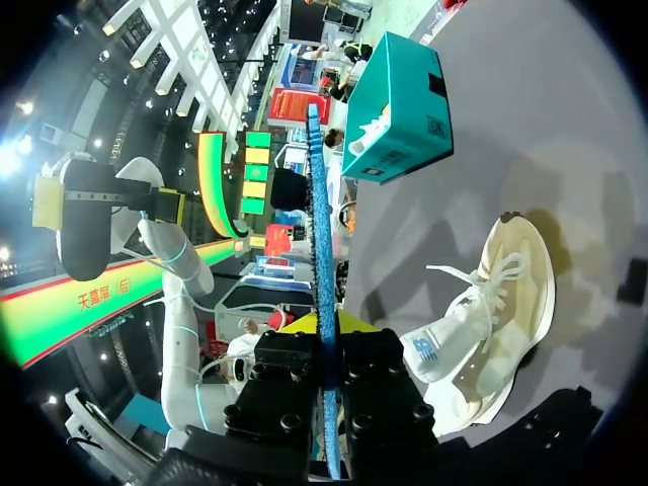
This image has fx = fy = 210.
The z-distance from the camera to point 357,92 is 0.60m.
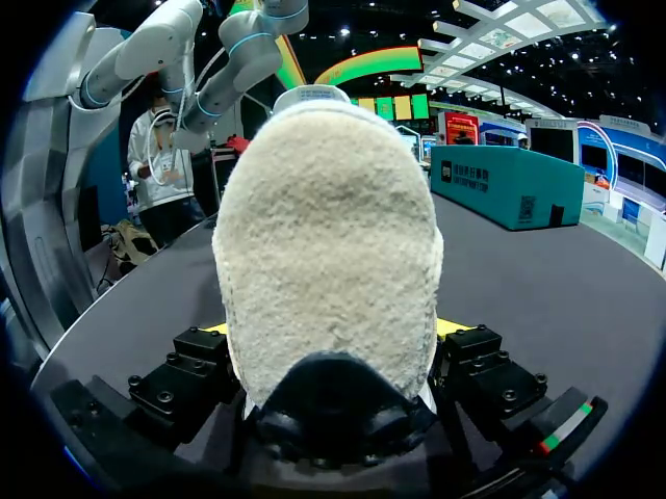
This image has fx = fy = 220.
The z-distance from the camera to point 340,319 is 0.05m.
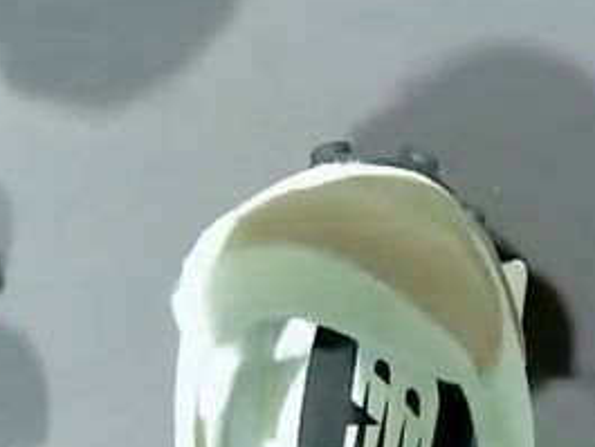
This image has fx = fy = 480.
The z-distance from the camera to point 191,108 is 0.20m.
